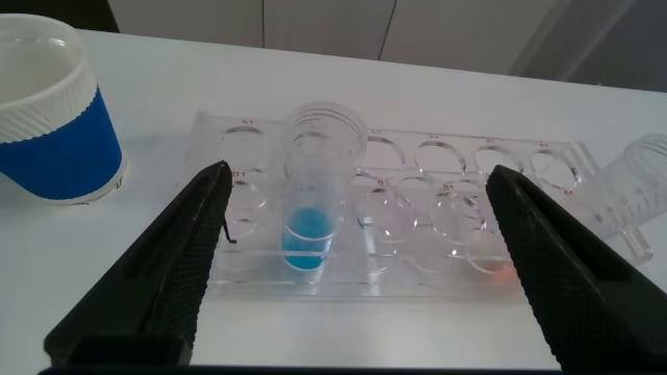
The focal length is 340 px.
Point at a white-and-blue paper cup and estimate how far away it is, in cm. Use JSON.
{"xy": [60, 155], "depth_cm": 17.8}
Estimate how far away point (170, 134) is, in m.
0.259
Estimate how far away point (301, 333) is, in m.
0.191
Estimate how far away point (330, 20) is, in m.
1.037
